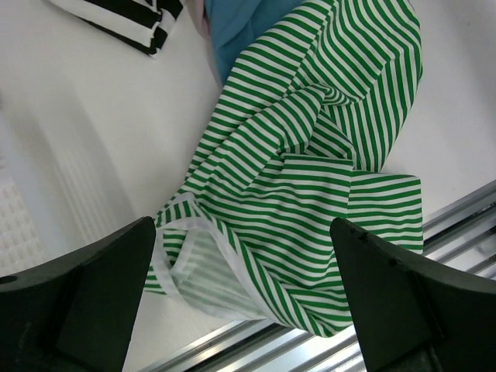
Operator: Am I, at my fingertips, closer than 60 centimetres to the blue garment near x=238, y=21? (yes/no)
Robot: Yes.
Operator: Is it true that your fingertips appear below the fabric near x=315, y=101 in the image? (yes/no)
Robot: Yes.
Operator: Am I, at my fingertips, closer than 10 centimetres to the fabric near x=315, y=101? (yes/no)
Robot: No.
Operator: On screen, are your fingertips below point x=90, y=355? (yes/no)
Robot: No.
